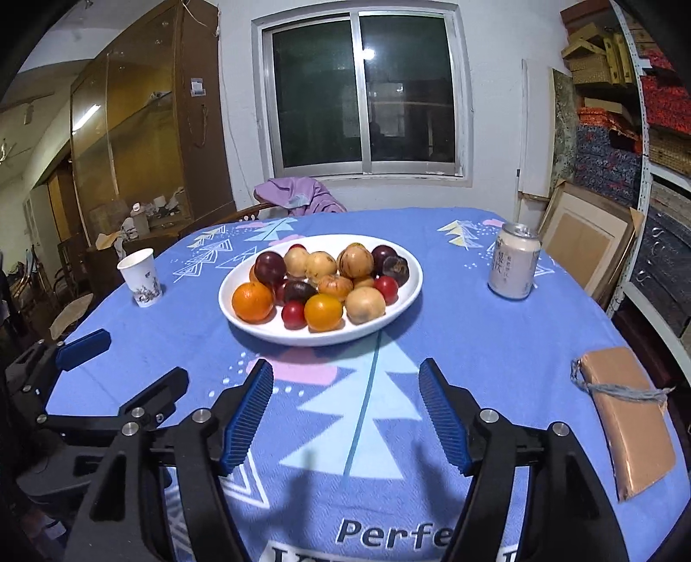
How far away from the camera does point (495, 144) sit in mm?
1099

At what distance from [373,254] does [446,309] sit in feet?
0.404

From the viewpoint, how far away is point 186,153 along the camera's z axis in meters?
0.965

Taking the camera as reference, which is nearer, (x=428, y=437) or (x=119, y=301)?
(x=428, y=437)

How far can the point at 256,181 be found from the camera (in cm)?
140.0

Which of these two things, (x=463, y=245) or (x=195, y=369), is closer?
(x=195, y=369)

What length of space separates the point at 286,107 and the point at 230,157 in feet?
1.484

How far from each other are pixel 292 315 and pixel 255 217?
111.0cm

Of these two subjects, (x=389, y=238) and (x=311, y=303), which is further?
(x=389, y=238)

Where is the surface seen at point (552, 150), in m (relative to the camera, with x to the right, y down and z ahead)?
(1.147, -0.808, 0.985)

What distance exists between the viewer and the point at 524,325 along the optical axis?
0.263 meters

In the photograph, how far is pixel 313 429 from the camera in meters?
0.189

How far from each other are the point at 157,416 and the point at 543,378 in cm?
29.8

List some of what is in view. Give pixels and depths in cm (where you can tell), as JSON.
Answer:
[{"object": "drink can", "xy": [514, 266], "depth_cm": 28.3}, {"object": "white paper cup", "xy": [141, 276], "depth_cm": 33.5}, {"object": "yellow-orange fruit", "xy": [323, 312], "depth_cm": 25.9}, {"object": "brown pouch", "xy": [626, 415]}, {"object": "white plate", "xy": [410, 287]}]

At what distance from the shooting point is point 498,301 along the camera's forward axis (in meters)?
0.307

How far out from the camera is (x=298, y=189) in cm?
113.5

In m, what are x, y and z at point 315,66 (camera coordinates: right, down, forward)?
(-0.187, -1.325, 1.112)

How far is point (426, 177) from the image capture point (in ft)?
4.301
